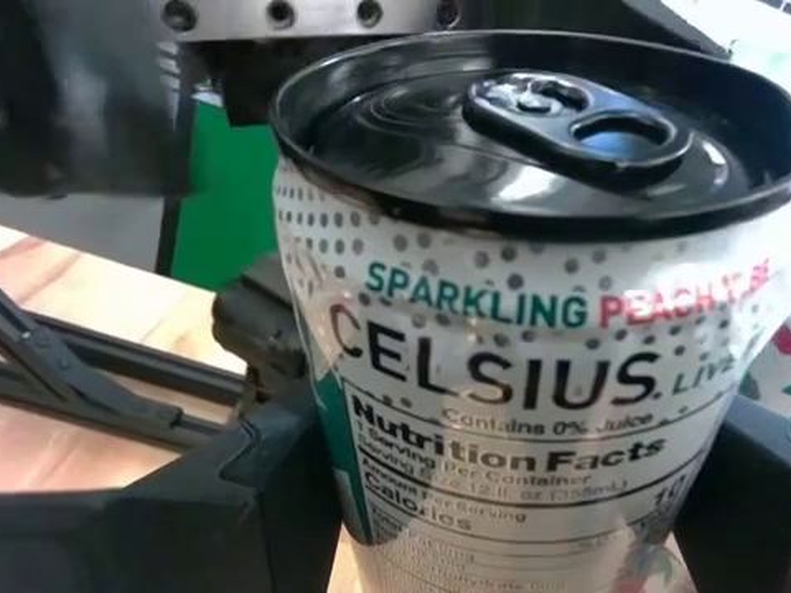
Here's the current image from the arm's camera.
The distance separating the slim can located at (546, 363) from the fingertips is 6 centimetres.
